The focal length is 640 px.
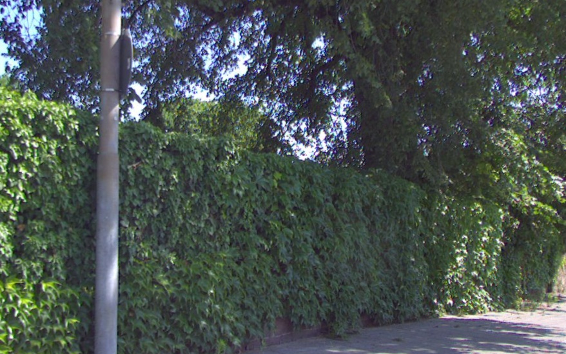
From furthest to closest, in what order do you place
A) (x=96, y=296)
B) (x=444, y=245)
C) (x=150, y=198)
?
(x=444, y=245) > (x=150, y=198) > (x=96, y=296)

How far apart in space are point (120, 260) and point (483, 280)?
28.1 feet

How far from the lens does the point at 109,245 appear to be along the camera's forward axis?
582cm

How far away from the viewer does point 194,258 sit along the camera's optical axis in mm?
6600

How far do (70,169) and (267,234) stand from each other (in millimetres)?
2908

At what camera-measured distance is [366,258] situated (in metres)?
9.51

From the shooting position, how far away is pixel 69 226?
545 cm

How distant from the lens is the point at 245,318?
289 inches

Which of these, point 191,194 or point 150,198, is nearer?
point 150,198

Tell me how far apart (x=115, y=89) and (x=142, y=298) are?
10395 mm

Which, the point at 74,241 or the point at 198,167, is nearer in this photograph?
the point at 74,241

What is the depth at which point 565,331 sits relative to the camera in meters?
9.58

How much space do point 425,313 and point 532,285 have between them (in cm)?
641

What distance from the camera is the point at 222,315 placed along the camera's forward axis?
271 inches

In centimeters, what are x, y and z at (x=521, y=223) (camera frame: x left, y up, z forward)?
(-446, -89, 1320)

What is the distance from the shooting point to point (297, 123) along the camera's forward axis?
2068 centimetres

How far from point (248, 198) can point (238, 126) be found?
10717 mm

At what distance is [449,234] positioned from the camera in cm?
1144

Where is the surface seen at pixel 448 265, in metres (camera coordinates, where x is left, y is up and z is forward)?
(-2.76, -1.47, 11.53)

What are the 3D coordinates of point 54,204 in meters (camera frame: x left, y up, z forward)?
(1.97, -0.22, 5.31)

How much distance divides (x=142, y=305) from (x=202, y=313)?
1014 millimetres

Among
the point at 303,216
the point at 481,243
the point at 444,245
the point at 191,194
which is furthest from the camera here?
the point at 481,243

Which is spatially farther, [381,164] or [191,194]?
[381,164]
